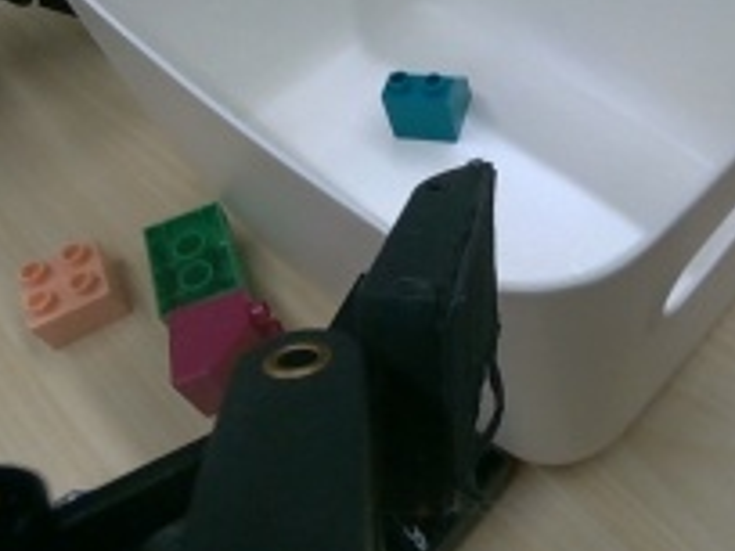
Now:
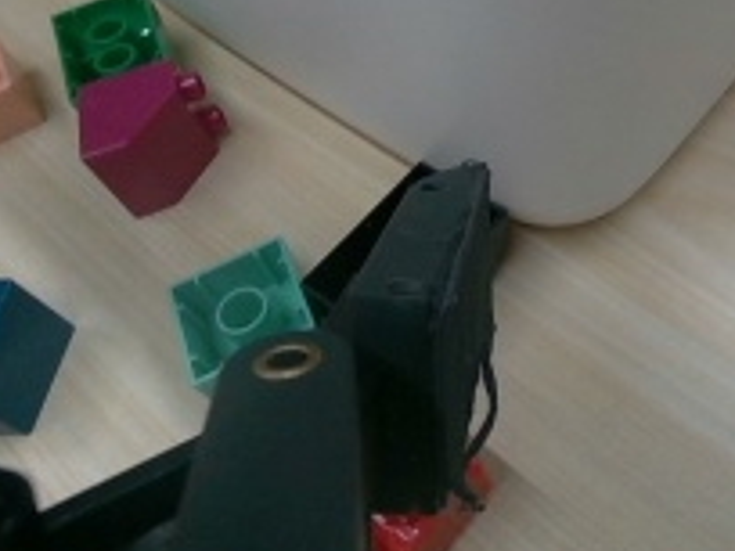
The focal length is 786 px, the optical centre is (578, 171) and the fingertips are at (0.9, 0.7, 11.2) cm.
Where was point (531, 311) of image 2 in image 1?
[526, 534]
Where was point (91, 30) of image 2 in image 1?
[176, 244]
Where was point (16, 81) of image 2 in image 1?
[111, 283]
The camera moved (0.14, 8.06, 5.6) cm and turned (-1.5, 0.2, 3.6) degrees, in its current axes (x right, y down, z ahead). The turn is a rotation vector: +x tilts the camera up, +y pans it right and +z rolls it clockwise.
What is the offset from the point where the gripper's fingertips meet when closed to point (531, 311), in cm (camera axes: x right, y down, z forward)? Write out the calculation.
Match in image 1: (526, 534)
Lens distortion: small
With the camera's turn undone = (526, 534) rotated by (1.5, -0.2, -3.6) degrees = (546, 512)
Parallax in y = 512 - 311 = 201 px
Pixels from centre = 512 - 171 = 341 px
Depth = (focal length × move down - pixels from centre × move ahead) / parallax = (786 × 8.06 - 341 × 5.6) / 201 = (6335.16 - 1909.6) / 201 = 4425.56 / 201 = 22.0 cm
Right of the camera = (x - centre x) × depth / focal length = (531 - 578) × 22.0 / 786 = -1.3 cm
Down from the camera = (y - centre y) × depth / focal length = (311 - 171) × 22.0 / 786 = 3.9 cm
Offset = (right, down, depth) - fingertips = (-1.3, 3.9, 22.0) - (0.9, 0.7, 11.2) = (-2.2, 3.2, 10.8) cm
Would the fingertips close on that exact spot? no
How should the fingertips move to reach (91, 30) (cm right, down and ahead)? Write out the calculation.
Match in image 1: (176, 244)
Lens distortion: small
With the camera's turn undone = (176, 244) rotated by (1.5, -0.2, -3.6) degrees = (178, 249)
Parallax in y = 249 - 30 = 219 px
Pixels from centre = 249 - 171 = 78 px
Depth = (focal length × move down - pixels from centre × move ahead) / parallax = (786 × 8.06 - 78 × 5.6) / 219 = (6335.16 - 436.8) / 219 = 5898.36 / 219 = 26.9 cm
Right of the camera ≈ -16.8 cm
Down from the camera ≈ -4.9 cm
Offset = (right, down, depth) - fingertips = (-16.8, -4.9, 26.9) - (0.9, 0.7, 11.2) = (-17.7, -5.6, 15.7) cm
Would the fingertips close on that exact spot? no
